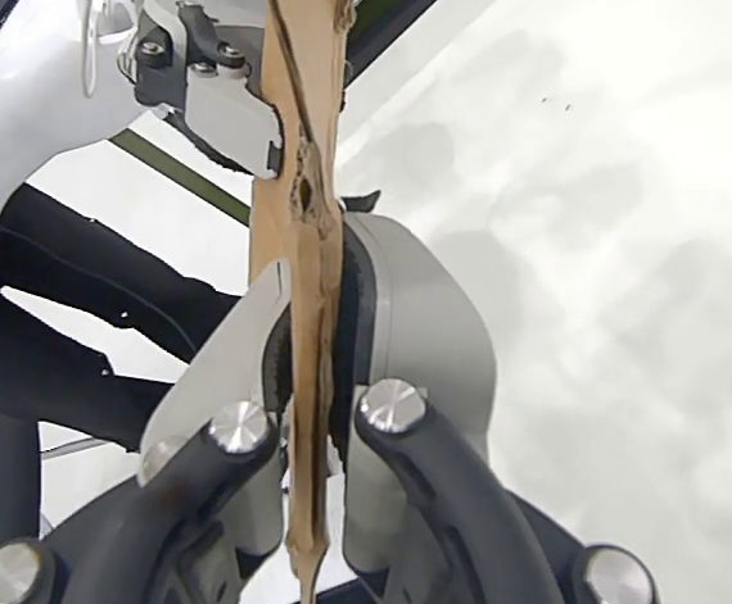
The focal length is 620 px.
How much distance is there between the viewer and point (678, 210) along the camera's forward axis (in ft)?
1.187

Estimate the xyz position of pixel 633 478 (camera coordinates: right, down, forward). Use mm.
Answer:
(135, 92, 330)

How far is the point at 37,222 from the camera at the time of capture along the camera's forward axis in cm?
85.4

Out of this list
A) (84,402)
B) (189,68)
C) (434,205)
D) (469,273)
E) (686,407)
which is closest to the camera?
(189,68)

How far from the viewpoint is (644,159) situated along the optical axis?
38.8cm

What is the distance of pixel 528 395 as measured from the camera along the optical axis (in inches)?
15.21

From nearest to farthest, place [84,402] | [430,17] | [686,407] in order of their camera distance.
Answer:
[686,407] → [430,17] → [84,402]

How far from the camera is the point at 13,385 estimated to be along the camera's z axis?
0.843 metres

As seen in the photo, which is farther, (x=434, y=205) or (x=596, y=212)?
(x=434, y=205)

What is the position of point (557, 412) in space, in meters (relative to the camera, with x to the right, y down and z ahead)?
(0.108, 0.065, 0.371)

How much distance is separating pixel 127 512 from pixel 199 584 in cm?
1.3

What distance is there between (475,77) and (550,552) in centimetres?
49.9

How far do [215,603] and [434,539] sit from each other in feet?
0.100

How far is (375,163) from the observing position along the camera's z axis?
57.1cm

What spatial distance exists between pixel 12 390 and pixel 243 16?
0.793 metres

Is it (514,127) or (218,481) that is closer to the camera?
(218,481)

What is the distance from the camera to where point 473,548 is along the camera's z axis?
0.237 ft

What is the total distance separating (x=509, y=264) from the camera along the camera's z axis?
0.430 m

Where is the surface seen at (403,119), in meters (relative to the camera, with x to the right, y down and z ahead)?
(0.027, -0.169, 0.566)

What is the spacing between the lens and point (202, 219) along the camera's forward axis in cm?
214.1

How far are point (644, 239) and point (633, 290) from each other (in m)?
0.032

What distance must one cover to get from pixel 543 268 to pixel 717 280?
0.106m

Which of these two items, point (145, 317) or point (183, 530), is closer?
point (183, 530)
